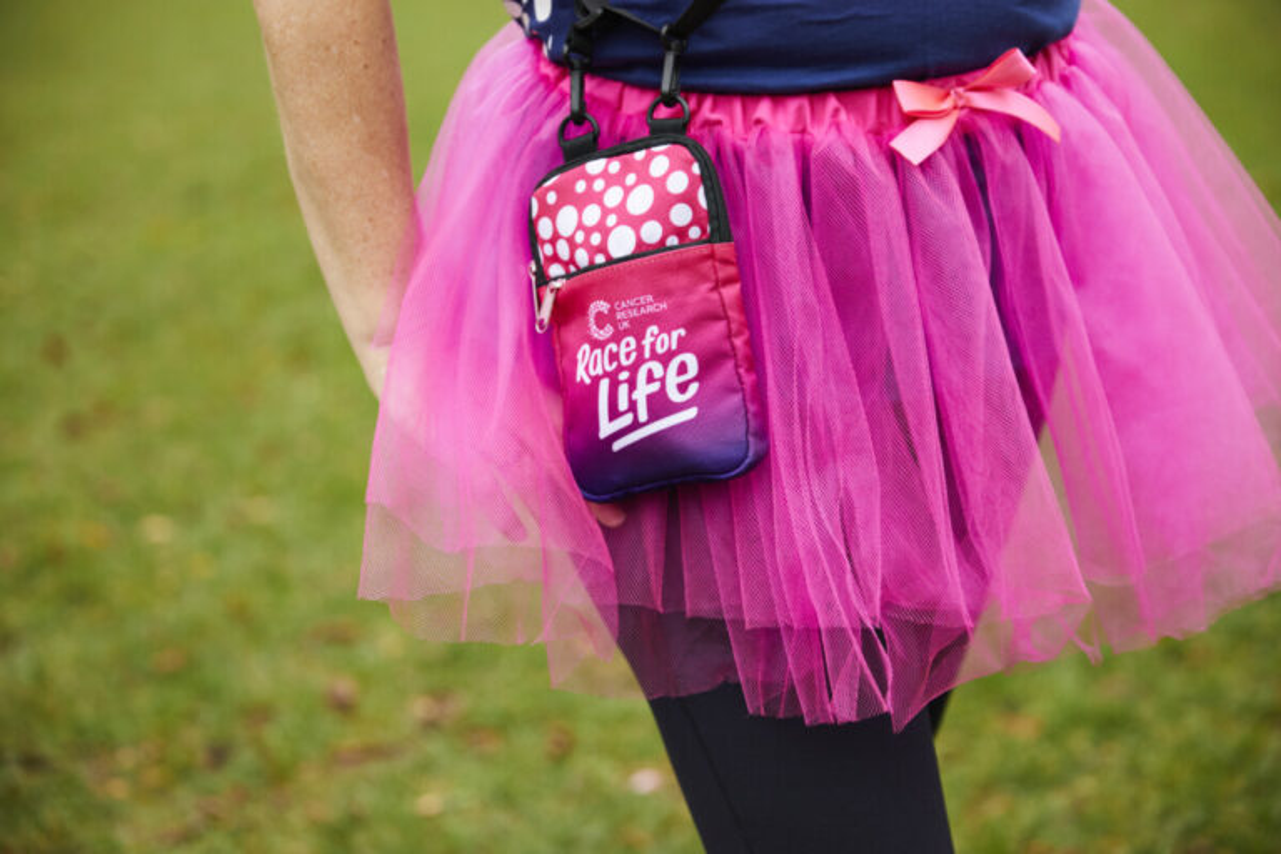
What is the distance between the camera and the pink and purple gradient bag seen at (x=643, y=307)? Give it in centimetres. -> 90.0
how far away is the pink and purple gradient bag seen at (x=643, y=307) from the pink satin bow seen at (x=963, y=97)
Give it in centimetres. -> 19.2
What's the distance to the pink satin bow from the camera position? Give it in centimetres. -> 90.1
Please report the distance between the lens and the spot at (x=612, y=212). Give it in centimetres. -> 89.9
